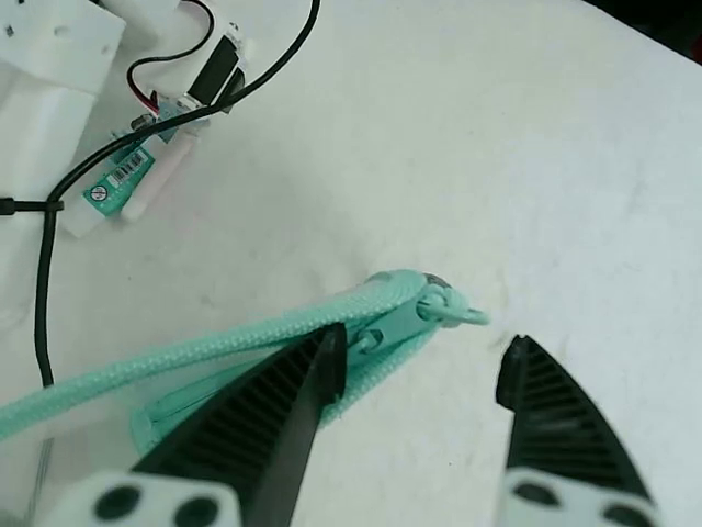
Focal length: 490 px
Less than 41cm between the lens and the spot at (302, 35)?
Yes.
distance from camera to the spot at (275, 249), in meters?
0.311m.
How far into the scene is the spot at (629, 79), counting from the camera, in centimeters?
33.2cm.
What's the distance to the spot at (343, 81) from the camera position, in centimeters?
32.1cm.
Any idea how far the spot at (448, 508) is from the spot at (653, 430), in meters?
0.142m.
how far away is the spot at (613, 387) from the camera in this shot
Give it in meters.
0.319m.
